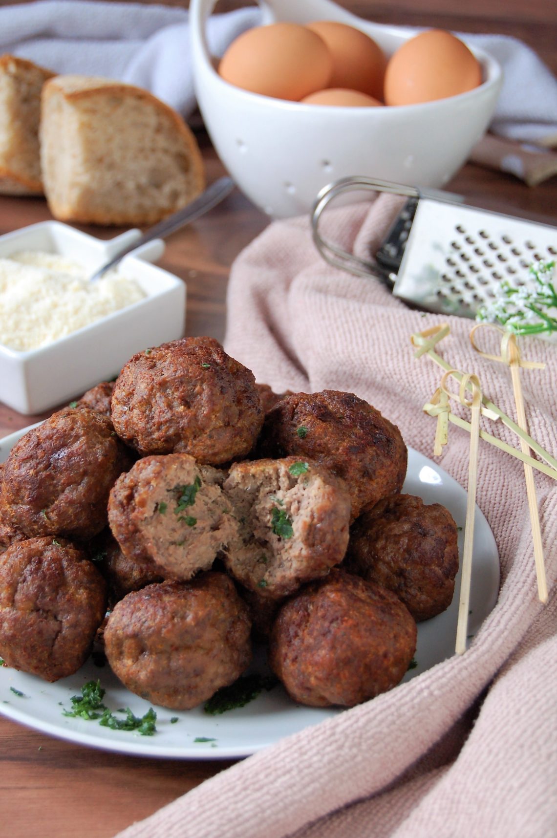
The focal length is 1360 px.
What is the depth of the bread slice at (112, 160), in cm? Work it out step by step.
Endpoints: (39, 153), (200, 153)
Actual span ≈ 8.6 cm
Span in pixels = 200 − 39 = 161 px
Distance from the camera = focal length × actual span ÷ span in pixels = 1360 × 8.6 ÷ 161 = 72.6 cm
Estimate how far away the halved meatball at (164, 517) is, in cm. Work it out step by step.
Endpoints: (107, 517), (234, 517)
Actual span ≈ 4.0 cm
Span in pixels = 234 − 107 = 127 px
Distance from the camera = focal length × actual span ÷ span in pixels = 1360 × 4.0 ÷ 127 = 42.8 cm
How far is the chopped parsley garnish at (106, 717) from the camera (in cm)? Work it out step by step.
Endpoints: (70, 698), (156, 723)
Actual span ≈ 2.8 cm
Span in pixels = √((156 − 70)² + (723 − 698)²) = 90 px
Distance from the camera = focal length × actual span ÷ span in pixels = 1360 × 2.8 ÷ 90 = 42.3 cm
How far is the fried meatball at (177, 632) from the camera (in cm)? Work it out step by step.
Endpoints: (103, 639), (250, 639)
Actual span ≈ 4.6 cm
Span in pixels = 250 − 103 = 147 px
Distance from the camera = focal length × actual span ÷ span in pixels = 1360 × 4.6 ÷ 147 = 42.6 cm
